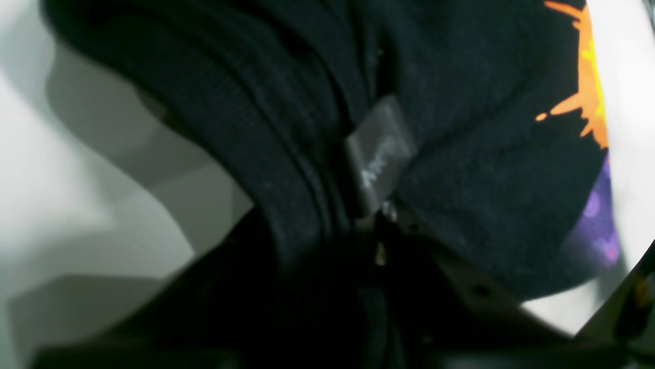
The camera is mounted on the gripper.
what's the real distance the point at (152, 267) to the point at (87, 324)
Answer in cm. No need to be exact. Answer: Roughly 2cm
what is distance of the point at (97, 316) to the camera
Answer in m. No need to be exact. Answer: Roughly 0.08m
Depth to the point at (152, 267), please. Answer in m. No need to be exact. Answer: Roughly 0.09m
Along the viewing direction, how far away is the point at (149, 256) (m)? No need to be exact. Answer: Roughly 0.09m
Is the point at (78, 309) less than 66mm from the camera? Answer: Nope
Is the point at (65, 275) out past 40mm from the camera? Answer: Yep
